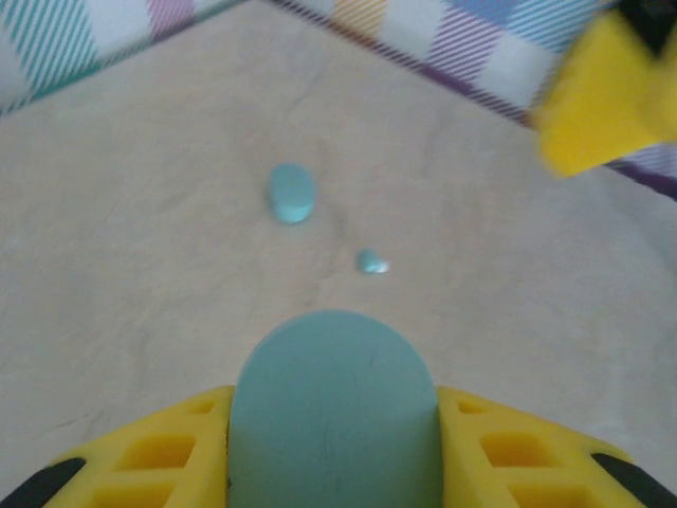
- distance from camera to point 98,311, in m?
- Maybe 0.297 meters.
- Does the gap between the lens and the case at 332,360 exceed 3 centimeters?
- Yes.
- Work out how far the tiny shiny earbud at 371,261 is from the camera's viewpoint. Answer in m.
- Roughly 0.365 meters.
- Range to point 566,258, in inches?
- Depth: 17.4 inches.
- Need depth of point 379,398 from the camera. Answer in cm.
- Estimated at 7.5 centimeters.
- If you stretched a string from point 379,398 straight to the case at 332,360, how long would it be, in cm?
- Looks like 1.1 centimeters.
